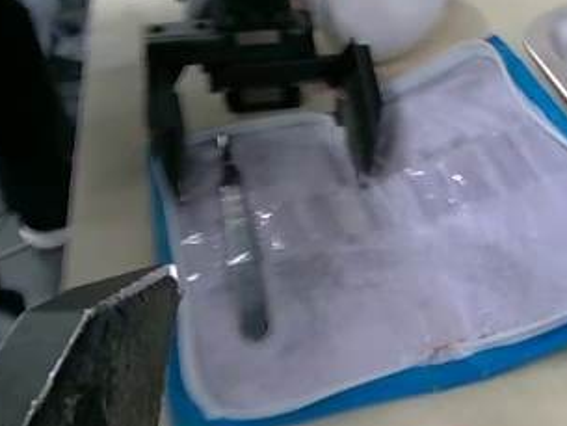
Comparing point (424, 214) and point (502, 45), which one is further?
point (502, 45)

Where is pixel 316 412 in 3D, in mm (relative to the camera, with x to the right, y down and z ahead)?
(11, 63, 229)

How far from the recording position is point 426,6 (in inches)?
14.80

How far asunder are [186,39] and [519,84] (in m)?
0.153

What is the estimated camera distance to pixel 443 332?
24.7 cm

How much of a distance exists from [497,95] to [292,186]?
0.352 feet

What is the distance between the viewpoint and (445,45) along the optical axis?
0.390 m

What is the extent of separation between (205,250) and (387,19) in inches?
6.57

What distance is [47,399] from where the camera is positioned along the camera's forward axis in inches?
2.53

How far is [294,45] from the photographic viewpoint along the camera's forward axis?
329mm

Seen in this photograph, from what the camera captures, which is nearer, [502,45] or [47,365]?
[47,365]

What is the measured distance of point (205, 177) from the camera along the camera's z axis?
0.319 m

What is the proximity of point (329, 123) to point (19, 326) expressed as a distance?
0.906ft

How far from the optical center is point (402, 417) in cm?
22.6

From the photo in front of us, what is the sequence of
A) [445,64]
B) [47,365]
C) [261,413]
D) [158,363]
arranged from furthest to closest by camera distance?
[445,64], [261,413], [158,363], [47,365]

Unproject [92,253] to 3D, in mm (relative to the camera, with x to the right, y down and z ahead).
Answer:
(-76, 17, 300)

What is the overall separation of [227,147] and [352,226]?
0.243 ft

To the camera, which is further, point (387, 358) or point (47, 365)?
point (387, 358)

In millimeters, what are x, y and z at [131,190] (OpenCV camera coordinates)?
(-67, -10, 331)

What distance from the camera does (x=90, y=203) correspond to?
12.87 inches

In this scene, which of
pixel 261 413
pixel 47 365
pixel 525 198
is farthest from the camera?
pixel 525 198

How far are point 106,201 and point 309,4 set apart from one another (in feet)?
0.420

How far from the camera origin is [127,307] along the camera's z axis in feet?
0.269
